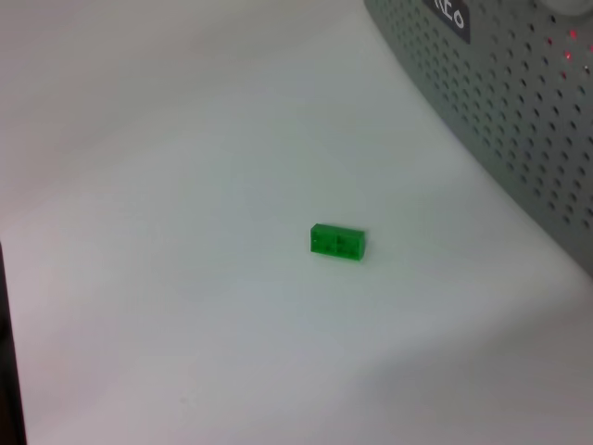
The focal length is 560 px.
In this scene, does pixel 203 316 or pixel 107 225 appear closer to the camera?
pixel 203 316

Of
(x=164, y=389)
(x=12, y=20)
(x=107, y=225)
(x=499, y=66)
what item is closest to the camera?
(x=499, y=66)

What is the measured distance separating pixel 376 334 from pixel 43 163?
30.3 centimetres

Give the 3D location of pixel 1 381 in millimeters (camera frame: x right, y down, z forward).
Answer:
(-189, 98, 355)

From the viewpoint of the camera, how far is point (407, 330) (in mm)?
307

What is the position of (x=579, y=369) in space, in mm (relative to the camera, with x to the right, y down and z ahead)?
(135, 70, 276)

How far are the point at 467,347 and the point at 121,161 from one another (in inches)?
11.14

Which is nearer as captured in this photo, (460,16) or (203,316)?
(460,16)

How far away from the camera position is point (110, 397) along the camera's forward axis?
330 millimetres

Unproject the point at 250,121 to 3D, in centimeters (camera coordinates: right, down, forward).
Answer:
(-3.9, -7.7, 41.7)

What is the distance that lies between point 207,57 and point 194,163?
11.1 cm

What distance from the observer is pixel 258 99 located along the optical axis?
42.6 centimetres

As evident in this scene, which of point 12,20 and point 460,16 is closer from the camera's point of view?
point 460,16

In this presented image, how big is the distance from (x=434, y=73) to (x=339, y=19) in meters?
0.143

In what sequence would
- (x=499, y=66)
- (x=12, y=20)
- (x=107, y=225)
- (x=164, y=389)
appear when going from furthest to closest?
(x=12, y=20), (x=107, y=225), (x=164, y=389), (x=499, y=66)

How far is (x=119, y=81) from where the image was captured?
47.9cm

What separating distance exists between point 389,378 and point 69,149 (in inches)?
12.21

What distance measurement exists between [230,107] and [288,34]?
0.268ft

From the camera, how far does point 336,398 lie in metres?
0.298

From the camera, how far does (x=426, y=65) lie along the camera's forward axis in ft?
1.124

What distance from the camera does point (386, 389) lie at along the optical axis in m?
0.294

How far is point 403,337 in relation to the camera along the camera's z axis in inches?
12.03

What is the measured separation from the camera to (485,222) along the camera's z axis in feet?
1.079
